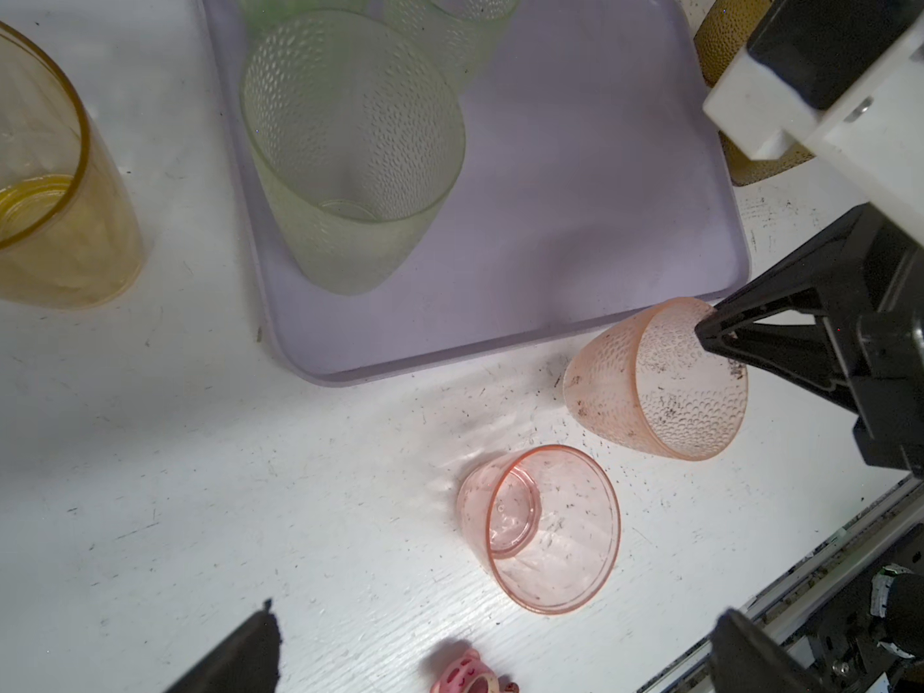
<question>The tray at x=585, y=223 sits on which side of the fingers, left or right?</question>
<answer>I'm going with right.</answer>
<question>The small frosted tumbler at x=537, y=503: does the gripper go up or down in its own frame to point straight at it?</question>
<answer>Shift down.</answer>
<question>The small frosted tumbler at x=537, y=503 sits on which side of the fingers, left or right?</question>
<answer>I'm going with right.</answer>
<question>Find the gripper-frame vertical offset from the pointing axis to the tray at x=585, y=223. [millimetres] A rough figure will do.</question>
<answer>The up/down move of the end effector in its own frame that lines it up with the tray at x=585, y=223 is 38 millimeters up.</answer>
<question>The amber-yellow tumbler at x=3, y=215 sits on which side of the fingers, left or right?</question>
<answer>I'm going with left.</answer>
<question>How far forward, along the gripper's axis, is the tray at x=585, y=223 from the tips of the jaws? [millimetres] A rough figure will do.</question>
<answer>About 284 millimeters along the axis.</answer>
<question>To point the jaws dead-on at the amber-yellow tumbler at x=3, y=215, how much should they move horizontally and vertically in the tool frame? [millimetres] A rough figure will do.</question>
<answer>The gripper should go 228 millimeters left and 60 millimeters up.</answer>
